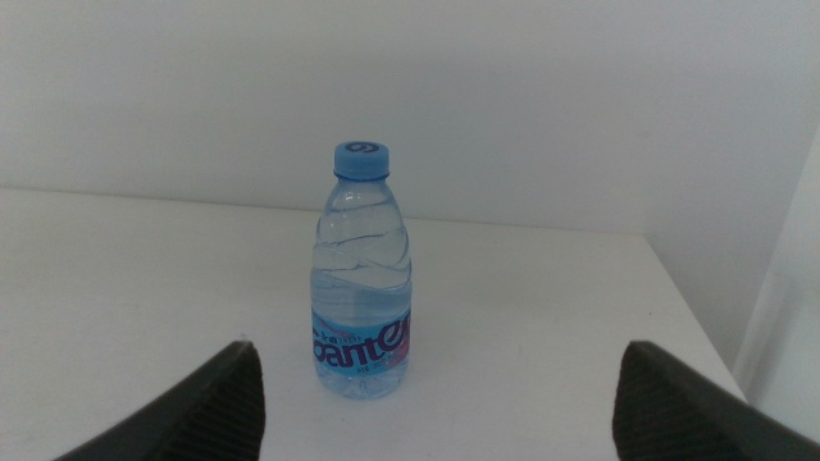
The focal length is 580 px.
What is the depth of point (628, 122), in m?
0.584
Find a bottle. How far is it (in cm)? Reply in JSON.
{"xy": [360, 274], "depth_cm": 33.7}
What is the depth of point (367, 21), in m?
0.567
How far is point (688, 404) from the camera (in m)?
0.090
